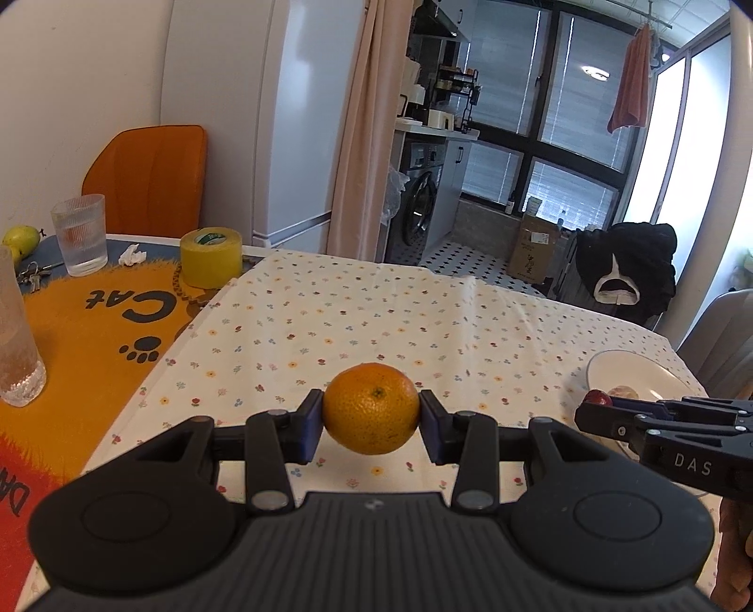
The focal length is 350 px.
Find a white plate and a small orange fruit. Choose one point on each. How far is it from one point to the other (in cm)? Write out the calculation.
White plate: at (610, 368), depth ≈ 32.3 cm
Small orange fruit: at (370, 408), depth ≈ 13.0 cm
Gap in the image plane ≈ 26.7 cm
Depth gap = 32.3 - 13.0 = 19.3 cm
Total distance = sqrt(gap in the image plane^2 + depth gap^2) = sqrt(26.7^2 + 19.3^2) = 32.9 cm
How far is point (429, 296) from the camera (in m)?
0.447
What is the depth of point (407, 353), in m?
0.344
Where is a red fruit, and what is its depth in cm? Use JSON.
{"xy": [594, 396], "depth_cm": 18.6}
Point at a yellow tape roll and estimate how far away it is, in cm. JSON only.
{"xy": [210, 251], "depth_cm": 36.8}
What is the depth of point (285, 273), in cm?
42.9
